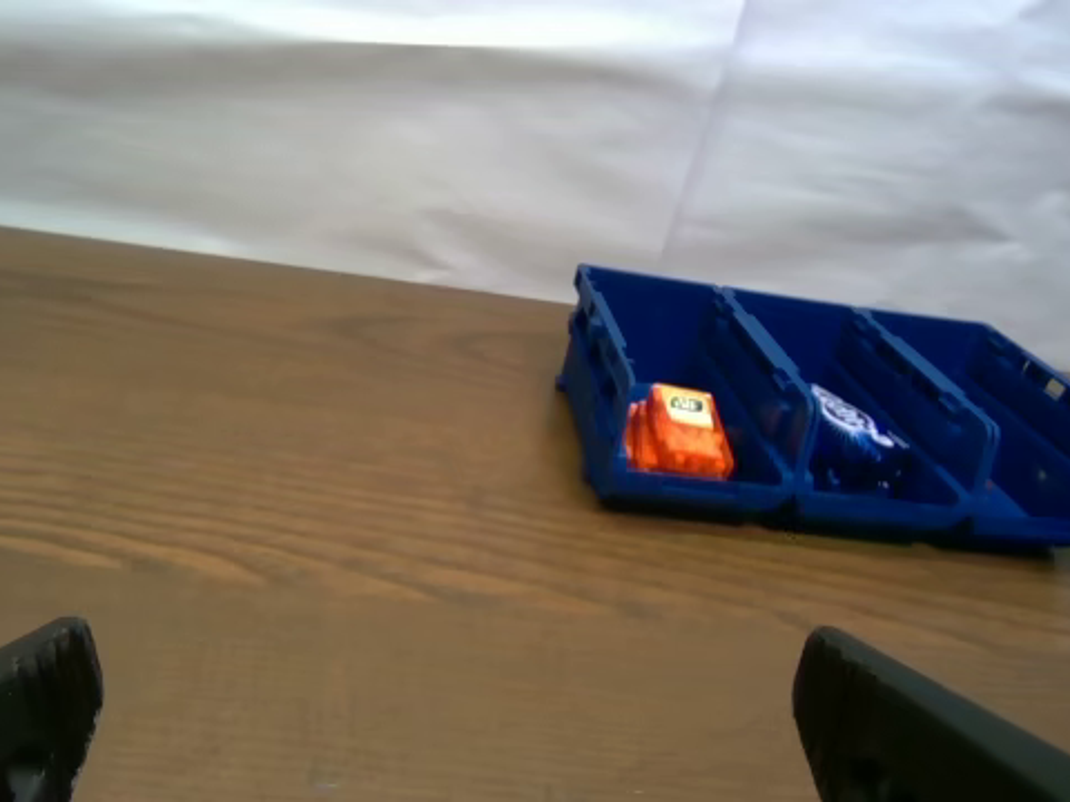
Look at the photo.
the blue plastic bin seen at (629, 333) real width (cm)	15.0
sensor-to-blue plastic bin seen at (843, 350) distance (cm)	48.7
